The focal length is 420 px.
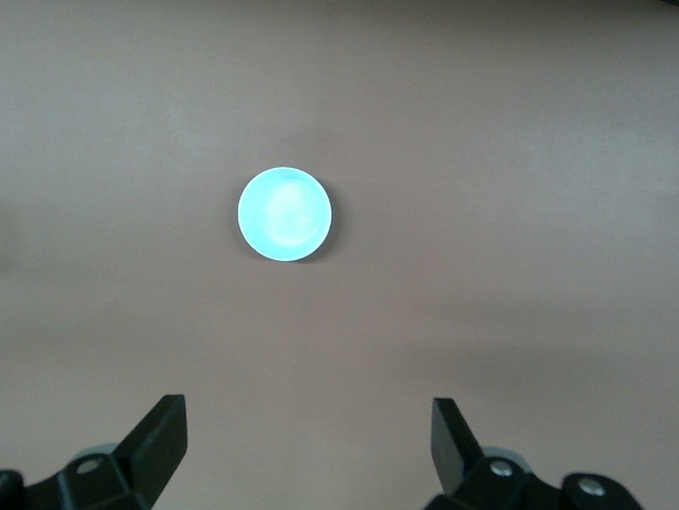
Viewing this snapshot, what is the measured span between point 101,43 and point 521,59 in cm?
55.8

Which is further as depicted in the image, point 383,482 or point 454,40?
point 383,482

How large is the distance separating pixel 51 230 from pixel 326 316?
1.349 feet

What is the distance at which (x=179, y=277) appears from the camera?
0.60 meters

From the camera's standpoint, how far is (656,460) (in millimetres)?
615

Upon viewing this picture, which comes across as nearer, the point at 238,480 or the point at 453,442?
the point at 453,442

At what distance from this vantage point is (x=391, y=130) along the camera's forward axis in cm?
56.2

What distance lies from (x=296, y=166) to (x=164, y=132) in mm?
186

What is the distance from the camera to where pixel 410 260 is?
58.6 centimetres

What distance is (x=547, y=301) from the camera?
0.59m

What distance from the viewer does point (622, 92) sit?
0.55 m

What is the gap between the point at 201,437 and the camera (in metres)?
0.63

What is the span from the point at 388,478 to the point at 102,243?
54.5 centimetres

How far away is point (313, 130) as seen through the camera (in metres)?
0.56

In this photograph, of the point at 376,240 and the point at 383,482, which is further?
the point at 383,482

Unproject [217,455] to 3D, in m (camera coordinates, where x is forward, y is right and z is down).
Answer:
(0.634, -0.186, 0.305)

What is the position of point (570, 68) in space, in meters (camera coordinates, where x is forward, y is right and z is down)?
(0.545, 0.303, -0.245)

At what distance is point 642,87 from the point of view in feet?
1.79

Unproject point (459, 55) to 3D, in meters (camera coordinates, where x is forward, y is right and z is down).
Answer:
(0.546, 0.158, -0.262)

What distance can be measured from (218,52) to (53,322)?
1.489ft

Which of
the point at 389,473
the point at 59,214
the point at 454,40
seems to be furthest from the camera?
the point at 389,473

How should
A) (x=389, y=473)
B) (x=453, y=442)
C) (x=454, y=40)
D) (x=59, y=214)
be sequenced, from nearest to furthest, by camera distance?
(x=453, y=442) < (x=454, y=40) < (x=59, y=214) < (x=389, y=473)

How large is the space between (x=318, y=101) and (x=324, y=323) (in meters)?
0.31
